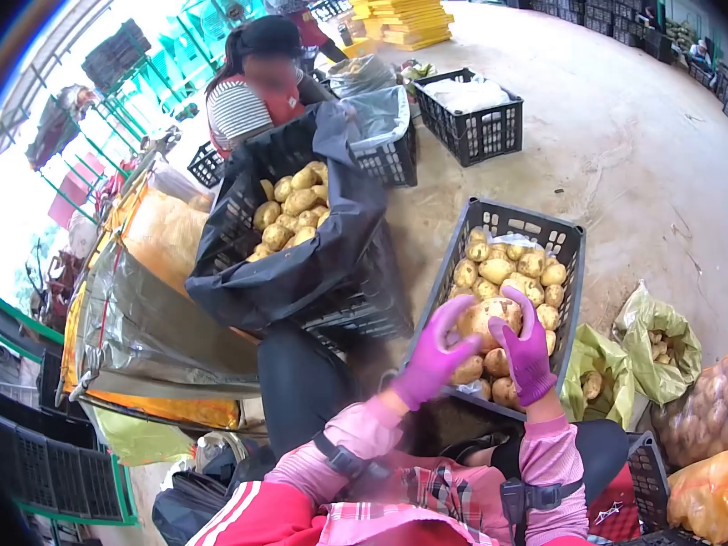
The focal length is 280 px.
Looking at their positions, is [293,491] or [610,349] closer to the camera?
[293,491]

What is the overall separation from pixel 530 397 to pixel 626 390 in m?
0.42

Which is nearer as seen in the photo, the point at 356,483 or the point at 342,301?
the point at 356,483

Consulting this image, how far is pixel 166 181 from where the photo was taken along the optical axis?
0.73m

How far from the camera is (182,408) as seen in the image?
69.2cm

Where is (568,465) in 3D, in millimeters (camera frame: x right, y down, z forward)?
(255, 238, 216)

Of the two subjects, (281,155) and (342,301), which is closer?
(342,301)

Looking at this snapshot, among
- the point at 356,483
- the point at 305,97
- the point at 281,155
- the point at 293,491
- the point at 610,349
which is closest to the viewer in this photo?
the point at 293,491

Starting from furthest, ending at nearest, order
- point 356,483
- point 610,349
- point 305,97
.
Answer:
point 305,97 > point 610,349 > point 356,483

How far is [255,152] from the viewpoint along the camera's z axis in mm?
712

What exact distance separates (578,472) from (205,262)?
2.463 ft

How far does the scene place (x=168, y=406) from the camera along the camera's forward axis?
64.6cm

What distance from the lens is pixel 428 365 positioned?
342 millimetres

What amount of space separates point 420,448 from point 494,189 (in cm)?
97.2

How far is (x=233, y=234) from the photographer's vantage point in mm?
632

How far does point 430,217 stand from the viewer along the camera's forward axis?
1.03 m

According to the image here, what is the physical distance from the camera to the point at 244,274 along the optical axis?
0.42m

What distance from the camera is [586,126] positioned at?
99.1cm

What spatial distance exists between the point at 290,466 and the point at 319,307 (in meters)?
0.37

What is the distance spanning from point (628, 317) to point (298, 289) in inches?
35.67

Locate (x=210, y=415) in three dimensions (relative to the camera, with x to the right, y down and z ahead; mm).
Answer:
(-564, 494, 800)

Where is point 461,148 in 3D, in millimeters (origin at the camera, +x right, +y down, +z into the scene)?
(398, -532, 1044)

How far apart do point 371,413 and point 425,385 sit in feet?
0.27
